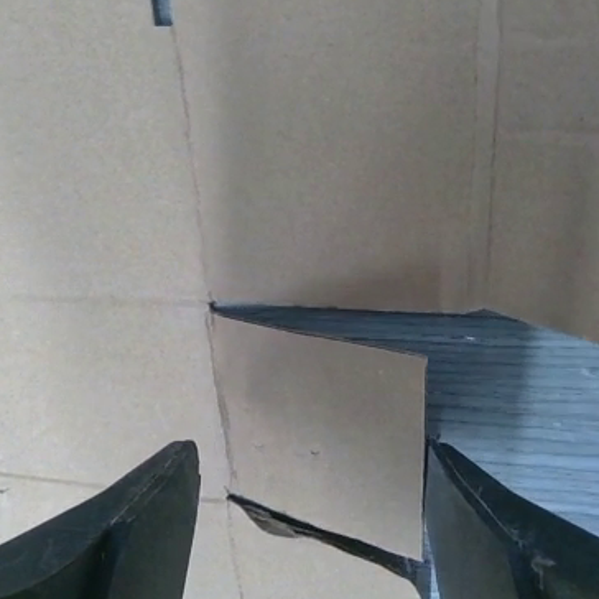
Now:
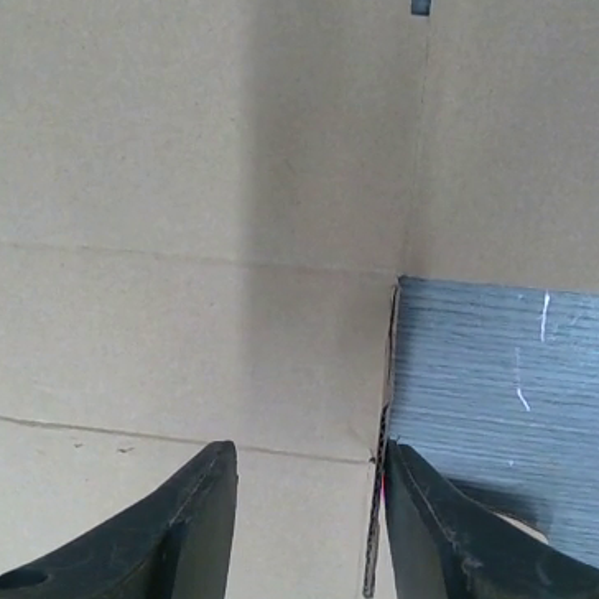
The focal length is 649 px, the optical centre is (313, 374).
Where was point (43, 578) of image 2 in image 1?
on the gripper
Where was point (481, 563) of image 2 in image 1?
on the gripper
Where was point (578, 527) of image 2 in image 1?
out of view
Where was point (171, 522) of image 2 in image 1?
on the gripper
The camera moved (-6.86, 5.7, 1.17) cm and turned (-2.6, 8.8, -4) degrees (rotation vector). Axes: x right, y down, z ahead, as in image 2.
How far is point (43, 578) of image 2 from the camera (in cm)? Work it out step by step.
In image 1: it moves with the camera, so can't triangulate
Depth by eye ≈ 7.3 cm
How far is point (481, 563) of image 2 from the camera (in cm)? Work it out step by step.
In image 1: it moves with the camera, so can't triangulate
Depth by eye ≈ 7.8 cm
